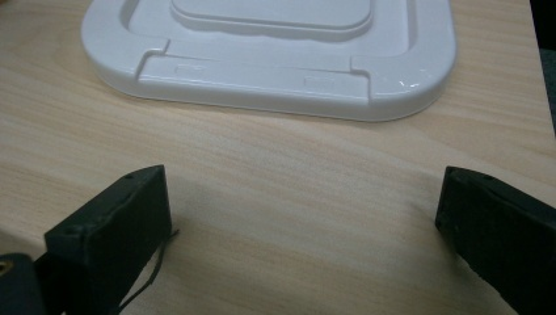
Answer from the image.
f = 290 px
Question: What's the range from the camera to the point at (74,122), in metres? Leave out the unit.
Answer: 0.118

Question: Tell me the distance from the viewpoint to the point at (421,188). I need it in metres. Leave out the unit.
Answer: 0.104

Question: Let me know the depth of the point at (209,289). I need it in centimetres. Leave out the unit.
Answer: 8.9

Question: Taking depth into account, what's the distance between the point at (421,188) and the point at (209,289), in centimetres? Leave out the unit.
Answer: 8.2

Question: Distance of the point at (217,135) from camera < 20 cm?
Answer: yes

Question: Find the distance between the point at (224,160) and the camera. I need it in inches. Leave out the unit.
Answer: 4.3

